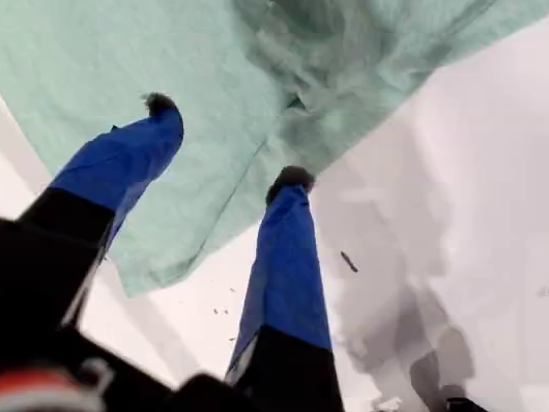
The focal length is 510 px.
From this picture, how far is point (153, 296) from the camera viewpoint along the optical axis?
14.77 inches

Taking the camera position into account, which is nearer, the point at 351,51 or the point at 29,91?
the point at 351,51

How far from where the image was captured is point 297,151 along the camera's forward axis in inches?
10.85

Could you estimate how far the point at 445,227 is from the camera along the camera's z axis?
0.879ft

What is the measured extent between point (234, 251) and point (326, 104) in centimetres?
12.2

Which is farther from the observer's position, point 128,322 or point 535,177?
point 128,322

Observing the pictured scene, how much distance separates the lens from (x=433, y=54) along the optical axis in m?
0.227

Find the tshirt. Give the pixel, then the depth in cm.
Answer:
[93,39], 28.9 cm

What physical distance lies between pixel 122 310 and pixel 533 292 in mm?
284

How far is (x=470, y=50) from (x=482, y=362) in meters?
0.179

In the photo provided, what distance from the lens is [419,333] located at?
30.7 cm

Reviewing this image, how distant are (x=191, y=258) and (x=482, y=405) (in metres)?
0.205

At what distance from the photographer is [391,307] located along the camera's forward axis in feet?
1.002

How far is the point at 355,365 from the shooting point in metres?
0.340

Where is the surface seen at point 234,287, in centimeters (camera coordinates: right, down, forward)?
(-2.7, 5.6, 34.4)

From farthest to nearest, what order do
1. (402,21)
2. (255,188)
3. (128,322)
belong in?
1. (128,322)
2. (255,188)
3. (402,21)

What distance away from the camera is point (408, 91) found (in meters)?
0.240

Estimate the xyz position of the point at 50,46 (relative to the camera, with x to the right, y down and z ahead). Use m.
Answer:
(-0.132, -0.094, 0.301)
